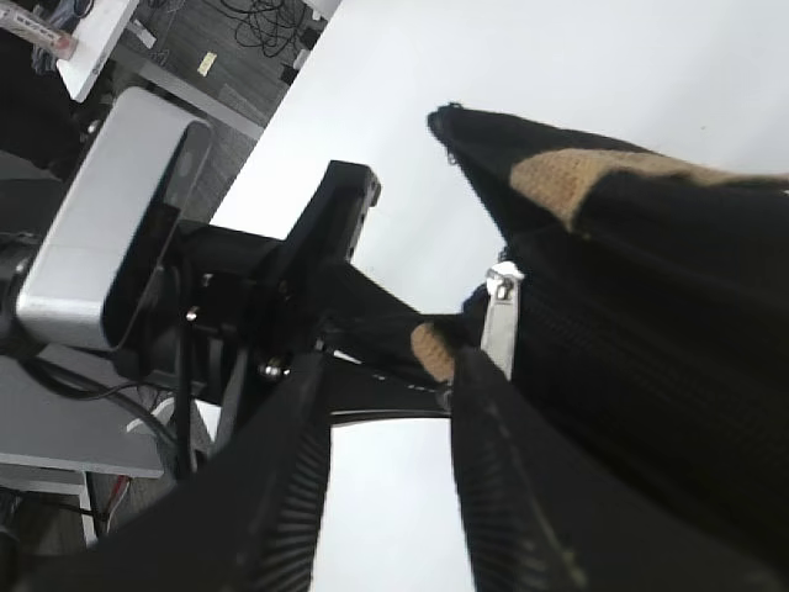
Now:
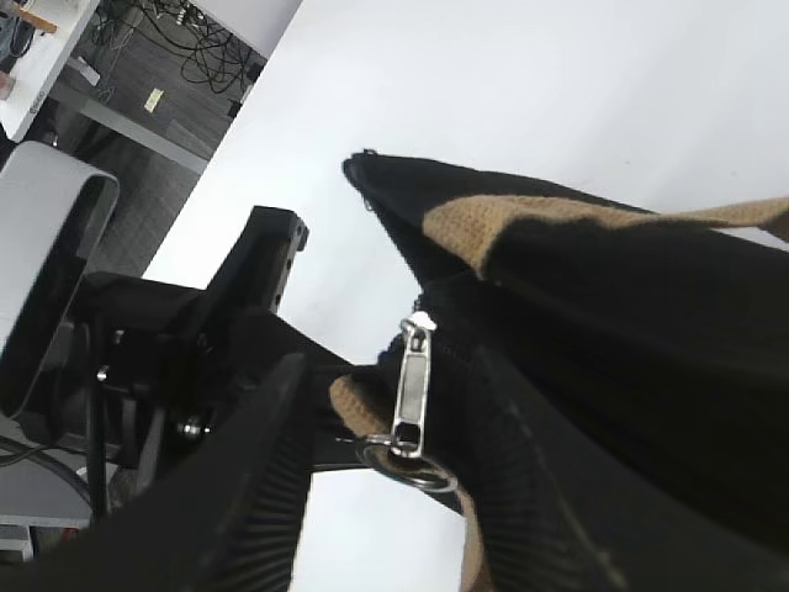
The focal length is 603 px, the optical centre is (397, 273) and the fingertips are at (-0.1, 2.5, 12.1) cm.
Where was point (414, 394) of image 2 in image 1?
[501, 340]
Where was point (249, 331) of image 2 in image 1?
[327, 280]
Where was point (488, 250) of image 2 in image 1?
[580, 202]
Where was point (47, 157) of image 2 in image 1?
[151, 103]
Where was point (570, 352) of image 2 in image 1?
[658, 304]
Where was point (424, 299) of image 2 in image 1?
[511, 250]
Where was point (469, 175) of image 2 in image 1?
[549, 132]
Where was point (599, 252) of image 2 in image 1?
[693, 207]
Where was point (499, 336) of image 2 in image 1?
[587, 286]
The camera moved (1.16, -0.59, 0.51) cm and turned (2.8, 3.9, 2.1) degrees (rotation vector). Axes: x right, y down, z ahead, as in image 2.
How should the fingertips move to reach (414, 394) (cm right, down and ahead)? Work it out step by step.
Same point in image 1: (501, 340)
Lens distortion: small
With the camera's turn undone = (501, 340) rotated by (-2.8, -3.9, -2.1) degrees = (463, 366)
Shift in x = 463 - 414 = 49 px
Pixels from centre = 463 - 397 = 66 px
Depth = (focal length × move right - pixels from centre × move ahead) / shift = (603 × 1.16 - 66 × 0.51) / 49 = (699.48 - 33.66) / 49 = 665.82 / 49 = 13.6 cm
Right of the camera = (x - centre x) × depth / focal length = (414 - 397) × 13.6 / 603 = 0.4 cm
Down from the camera = (y - centre y) × depth / focal length = (394 - 273) × 13.6 / 603 = 2.7 cm
From the fingertips = (right, down, depth) - fingertips = (0.4, 2.7, 13.6) - (-0.1, 2.5, 12.1) = (0.5, 0.2, 1.5) cm
Is that point where the fingertips would close? maybe
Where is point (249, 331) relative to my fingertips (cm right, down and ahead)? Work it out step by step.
Same point in image 1: (327, 280)
Lens distortion: small
With the camera's turn undone = (327, 280) rotated by (-2.8, -3.9, -2.1) degrees = (286, 313)
Shift in x = 286 - 249 = 37 px
Pixels from centre = 286 - 397 = -111 px
Depth = (focal length × move right - pixels from centre × move ahead) / shift = (603 × 1.16 - (-111) × 0.51) / 37 = (699.48 - (-56.61)) / 37 = 756.09 / 37 = 20.4 cm
Right of the camera = (x - centre x) × depth / focal length = (249 - 397) × 20.4 / 603 = -5.0 cm
Down from the camera = (y - centre y) × depth / focal length = (331 - 273) × 20.4 / 603 = 2.0 cm
From the fingertips = (right, down, depth) - fingertips = (-5.0, 2.0, 20.4) - (-0.1, 2.5, 12.1) = (-4.9, -0.5, 8.3) cm
Is that point where the fingertips would close? no
